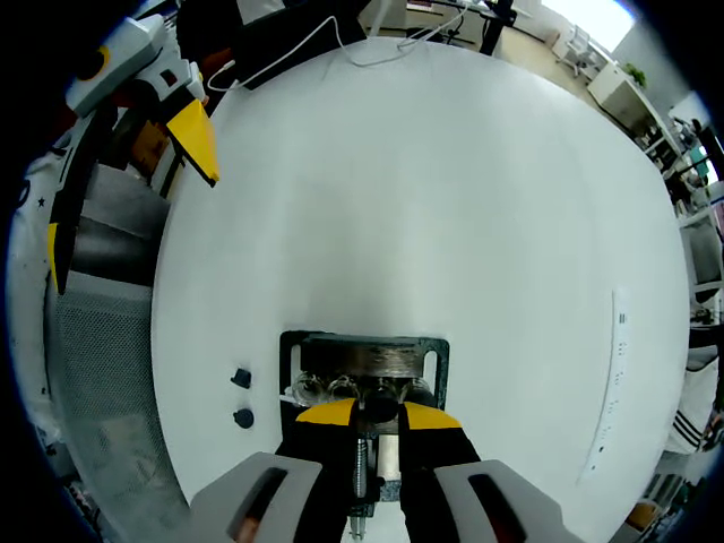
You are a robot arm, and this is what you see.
From the camera's viewpoint, is the vise at (x=373, y=359) closer in than the stopper at (x=380, y=397)? True or false?
=> False.
Now find how far the stopper at (x=380, y=397) is from the vise at (x=373, y=359). Give it in centimeters. Tell me briefly.
=> It comes to 2.8 centimeters.
What's the distance to the spot at pixel (x=406, y=207) from the camera position? Give it in centimeters. Tell me briefly.
=> Maybe 20.3 centimeters.
Tell me the distance between the camera and the spot at pixel (x=450, y=322). Give it in centimeters. Tell me briefly.
=> Its depth is about 19.1 centimeters.
What distance separates the spot at pixel (x=471, y=311) from the camera? Give it in centimeters. Tell me briefly.
=> The spot at pixel (x=471, y=311) sits about 19.2 centimeters away.
Can you measure the spot at pixel (x=471, y=311) to the spot at pixel (x=186, y=203)? Give it in centimeters. Tell me briefly.
=> Somewhere around 32.4 centimeters.
The spot at pixel (x=218, y=190): more than 30 centimeters from the lens or not? True or false?
=> False.
